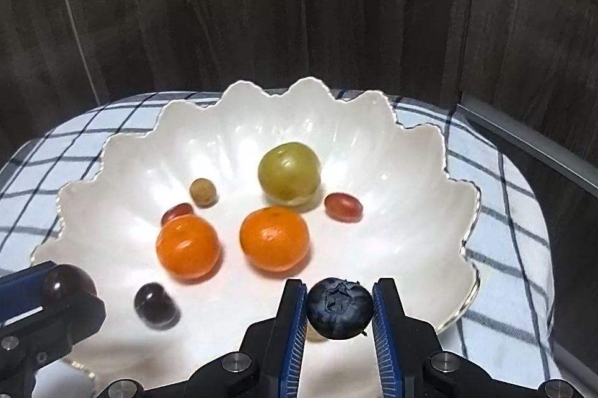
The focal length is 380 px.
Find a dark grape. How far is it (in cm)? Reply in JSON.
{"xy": [156, 305], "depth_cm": 20.8}
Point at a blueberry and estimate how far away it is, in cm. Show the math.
Pixel: (339, 308)
Edge pixels: (333, 340), (344, 279)
Span in pixels = sqrt((344 - 333)^2 + (340 - 279)^2) = 62 px
Physical span ≈ 1.9 cm
Depth = focal length * physical span / span in pixels = 380 * 1.9 / 62 = 11.6 cm
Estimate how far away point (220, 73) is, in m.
0.689
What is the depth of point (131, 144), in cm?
28.0
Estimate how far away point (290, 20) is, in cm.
72.2
